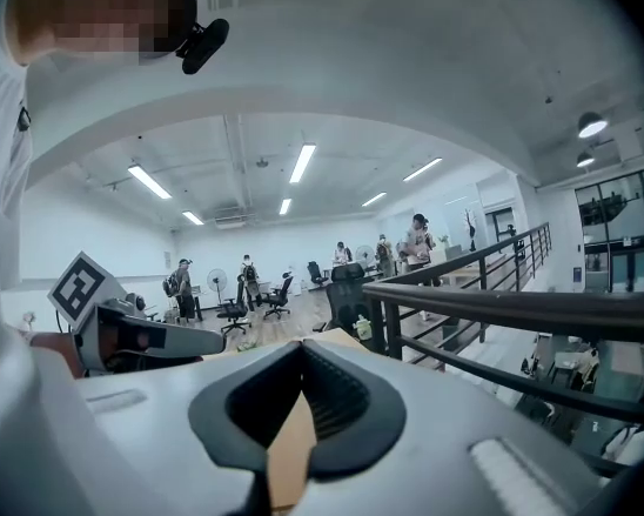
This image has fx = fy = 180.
Between the point at (402,141) and the point at (161,236), which is further from where the shot was taken?
[a] the point at (402,141) [b] the point at (161,236)
b
Going by depth from the camera, is the point at (327,143) the nearer one relative to the point at (149,149)?
[a] No [b] Yes
a
Next, the distance between the point at (202,158) and the point at (327,143).
[a] 0.66 m [b] 1.24 m [c] 4.40 m [d] 2.34 m
d
The point at (349,141) and the point at (202,158): which is further from the camera?
[a] the point at (349,141) [b] the point at (202,158)
a
Estimate, in the real 3D scene, the distance from the point at (200,209) to the point at (149,149).
[a] 1.43 m [b] 0.77 m [c] 0.41 m [d] 2.65 m
d
Report the point-to-point distance between the point at (161,236) and the point at (402,141).
[a] 12.35 m [b] 6.74 m
b
camera to the point at (200,209) distance pls
[a] 7.26 m [b] 4.26 m
b
